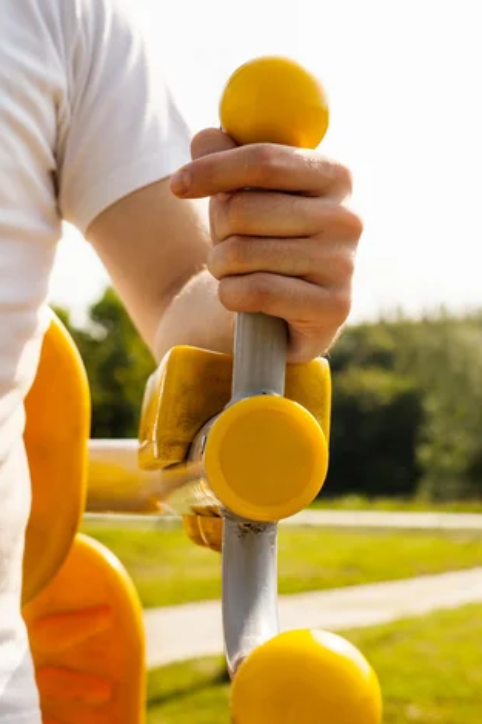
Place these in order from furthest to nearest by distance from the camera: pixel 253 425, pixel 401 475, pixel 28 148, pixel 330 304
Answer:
pixel 401 475
pixel 28 148
pixel 330 304
pixel 253 425

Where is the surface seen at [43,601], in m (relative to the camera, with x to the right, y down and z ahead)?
(-0.18, 0.22, 1.07)

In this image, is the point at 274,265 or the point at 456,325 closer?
the point at 274,265

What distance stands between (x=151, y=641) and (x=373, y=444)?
10.2 m

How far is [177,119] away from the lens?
2.91ft

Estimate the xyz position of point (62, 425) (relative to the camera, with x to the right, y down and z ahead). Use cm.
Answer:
(-15, 5, 97)

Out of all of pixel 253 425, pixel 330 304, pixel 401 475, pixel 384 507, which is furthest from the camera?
pixel 401 475

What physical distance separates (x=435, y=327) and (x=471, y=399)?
1.53m

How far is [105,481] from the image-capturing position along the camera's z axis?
1.03 metres

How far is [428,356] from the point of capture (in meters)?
15.8

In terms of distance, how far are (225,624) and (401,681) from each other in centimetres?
479

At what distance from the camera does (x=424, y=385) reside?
15808 millimetres

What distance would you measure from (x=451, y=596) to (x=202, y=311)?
653 cm

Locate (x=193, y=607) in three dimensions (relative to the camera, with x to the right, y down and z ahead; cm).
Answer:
(-28, 142, 666)

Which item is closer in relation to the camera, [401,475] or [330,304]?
[330,304]

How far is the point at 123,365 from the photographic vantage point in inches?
663

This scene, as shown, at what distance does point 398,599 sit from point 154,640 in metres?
1.78

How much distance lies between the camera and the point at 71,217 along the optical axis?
2.82 feet

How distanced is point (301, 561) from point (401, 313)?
864 centimetres

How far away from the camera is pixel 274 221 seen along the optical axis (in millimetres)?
578

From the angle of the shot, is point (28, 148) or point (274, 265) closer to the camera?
point (274, 265)

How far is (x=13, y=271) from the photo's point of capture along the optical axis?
31.0 inches

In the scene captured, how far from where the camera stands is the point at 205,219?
0.87m
